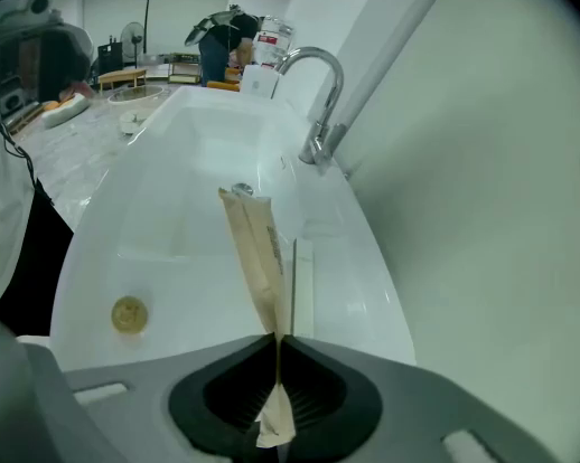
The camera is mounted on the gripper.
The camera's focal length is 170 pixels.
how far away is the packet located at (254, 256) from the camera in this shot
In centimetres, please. 11.6 centimeters
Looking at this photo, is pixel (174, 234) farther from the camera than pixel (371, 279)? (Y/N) Y
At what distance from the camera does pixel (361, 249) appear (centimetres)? 30.9 centimeters
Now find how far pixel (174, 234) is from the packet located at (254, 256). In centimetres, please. 31.4 centimeters
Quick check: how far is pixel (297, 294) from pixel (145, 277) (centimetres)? 21.2 centimeters
